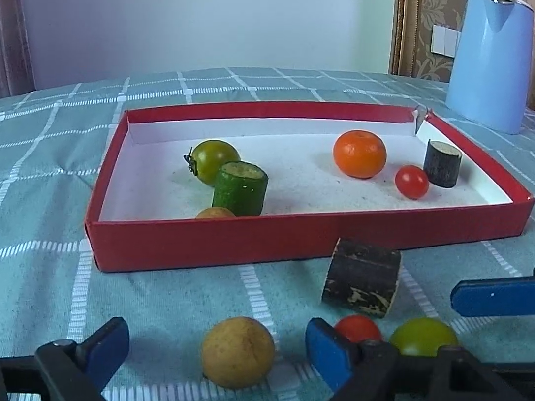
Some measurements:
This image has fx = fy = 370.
Width-wise, the yellowish fruit at pixel <238, 350> comes in at 1.1 in.
The distance separating the yellowish fruit at pixel <238, 350> and the red tray at pixel <145, 200> is roughly 6.1 in.
Looking through the camera, the red tomato at pixel <410, 178> is about 10.0 in away.
Seen from the camera, the yellowish fruit at pixel <238, 350> lies at a depth of 5.2 in.
